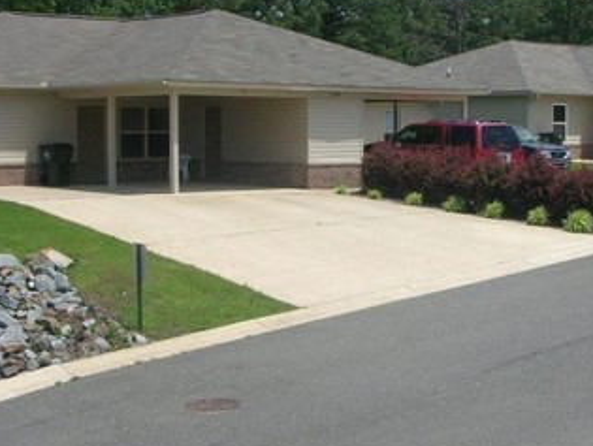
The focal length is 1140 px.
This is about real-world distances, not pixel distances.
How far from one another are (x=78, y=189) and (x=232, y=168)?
453cm

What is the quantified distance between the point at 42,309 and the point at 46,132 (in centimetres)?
1588

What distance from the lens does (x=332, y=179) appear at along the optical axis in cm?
2957

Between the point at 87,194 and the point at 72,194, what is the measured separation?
1.15 feet

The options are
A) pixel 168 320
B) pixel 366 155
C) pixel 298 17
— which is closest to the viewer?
pixel 168 320

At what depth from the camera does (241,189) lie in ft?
96.6

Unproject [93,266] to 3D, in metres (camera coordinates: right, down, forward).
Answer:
(-3.14, 0.67, 17.89)

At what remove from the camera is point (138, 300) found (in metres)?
15.2

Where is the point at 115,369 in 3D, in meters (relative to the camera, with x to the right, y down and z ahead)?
(-2.04, 1.66, 13.11)

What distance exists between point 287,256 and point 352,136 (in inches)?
427

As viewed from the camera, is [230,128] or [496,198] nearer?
[496,198]

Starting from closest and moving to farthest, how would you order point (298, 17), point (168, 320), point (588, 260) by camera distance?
point (168, 320), point (588, 260), point (298, 17)

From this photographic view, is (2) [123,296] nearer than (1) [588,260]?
Yes

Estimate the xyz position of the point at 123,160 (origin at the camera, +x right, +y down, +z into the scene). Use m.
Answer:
(-4.78, -1.73, 31.78)

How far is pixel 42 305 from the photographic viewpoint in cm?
1561

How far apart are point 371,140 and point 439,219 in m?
9.72

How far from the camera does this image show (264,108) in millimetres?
30804

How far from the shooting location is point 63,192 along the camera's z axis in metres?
27.8

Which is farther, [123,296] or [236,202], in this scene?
[236,202]

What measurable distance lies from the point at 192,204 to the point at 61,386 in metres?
13.2

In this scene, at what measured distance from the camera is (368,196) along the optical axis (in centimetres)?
2822

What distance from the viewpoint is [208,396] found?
11411mm

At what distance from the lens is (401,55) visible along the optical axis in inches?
2997
